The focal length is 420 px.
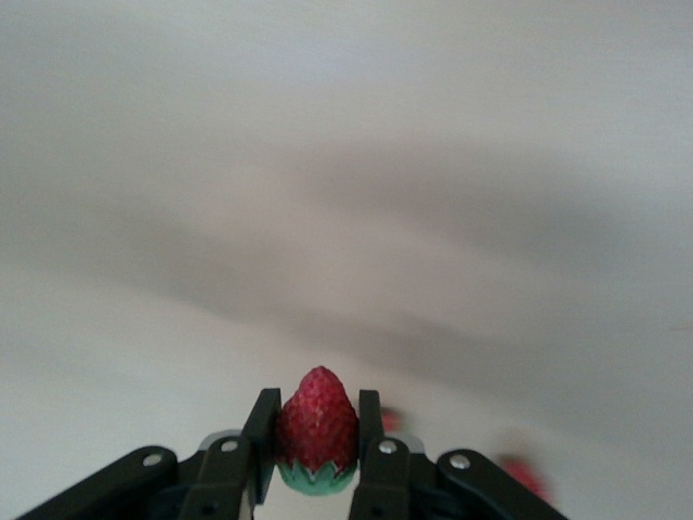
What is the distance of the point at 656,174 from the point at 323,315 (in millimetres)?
187

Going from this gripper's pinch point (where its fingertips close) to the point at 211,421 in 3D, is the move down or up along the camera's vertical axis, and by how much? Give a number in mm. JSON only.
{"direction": "down", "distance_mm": 54}

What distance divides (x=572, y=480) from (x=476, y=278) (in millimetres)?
168

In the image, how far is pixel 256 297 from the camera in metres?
0.251

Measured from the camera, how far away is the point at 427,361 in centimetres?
25.6

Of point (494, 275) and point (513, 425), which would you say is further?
point (513, 425)

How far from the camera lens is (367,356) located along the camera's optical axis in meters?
0.259

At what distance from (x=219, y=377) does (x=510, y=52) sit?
250mm

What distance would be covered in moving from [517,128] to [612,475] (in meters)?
0.239

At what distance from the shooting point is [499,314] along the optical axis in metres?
0.239

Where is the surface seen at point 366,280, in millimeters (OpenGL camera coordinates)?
(10, -10, -239)

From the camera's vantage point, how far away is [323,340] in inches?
10.15

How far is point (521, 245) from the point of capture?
0.725 ft

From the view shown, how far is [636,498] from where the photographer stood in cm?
28.2

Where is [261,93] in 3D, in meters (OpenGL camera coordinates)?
(-0.043, 0.082, -0.205)

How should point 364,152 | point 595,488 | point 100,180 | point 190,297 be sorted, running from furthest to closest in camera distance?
point 595,488 > point 190,297 > point 100,180 > point 364,152

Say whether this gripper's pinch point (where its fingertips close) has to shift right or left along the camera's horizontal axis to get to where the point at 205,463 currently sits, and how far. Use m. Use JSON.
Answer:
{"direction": "left", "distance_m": 0.027}

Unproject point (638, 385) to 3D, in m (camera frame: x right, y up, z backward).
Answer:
(0.172, -0.074, -0.247)

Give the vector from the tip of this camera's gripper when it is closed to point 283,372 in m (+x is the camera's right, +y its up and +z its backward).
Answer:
(-0.032, -0.012, -0.107)

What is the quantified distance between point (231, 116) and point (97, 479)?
0.167 metres

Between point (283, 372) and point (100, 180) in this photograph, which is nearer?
point (100, 180)

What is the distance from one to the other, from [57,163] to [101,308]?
92 mm

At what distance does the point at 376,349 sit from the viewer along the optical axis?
0.841 feet

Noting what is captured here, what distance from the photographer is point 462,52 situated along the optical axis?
18.8cm

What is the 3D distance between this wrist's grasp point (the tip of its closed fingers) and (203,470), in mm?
65

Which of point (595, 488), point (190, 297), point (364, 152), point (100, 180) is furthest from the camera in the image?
point (595, 488)

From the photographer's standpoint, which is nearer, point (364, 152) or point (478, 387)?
point (364, 152)
